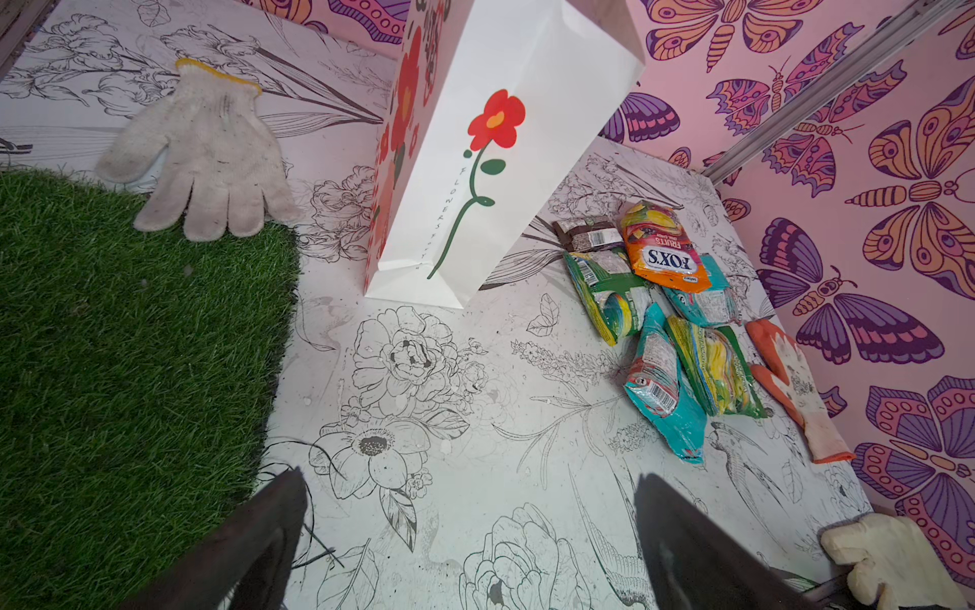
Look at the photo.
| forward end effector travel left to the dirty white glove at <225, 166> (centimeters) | 29.9 |
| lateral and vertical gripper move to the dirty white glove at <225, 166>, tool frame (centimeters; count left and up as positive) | [+23.6, +4.5] |
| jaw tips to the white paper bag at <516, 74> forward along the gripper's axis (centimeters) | 16.0 |
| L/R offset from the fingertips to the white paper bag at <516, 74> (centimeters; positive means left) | -3.0 |
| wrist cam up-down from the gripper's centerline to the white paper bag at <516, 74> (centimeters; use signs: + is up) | +10.6 |
